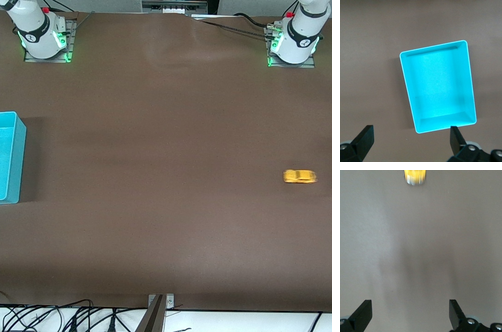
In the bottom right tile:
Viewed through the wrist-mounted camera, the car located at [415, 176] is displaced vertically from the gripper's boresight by 20.0 centimeters up.
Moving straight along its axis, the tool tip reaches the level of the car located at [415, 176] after 10.6 centimeters.
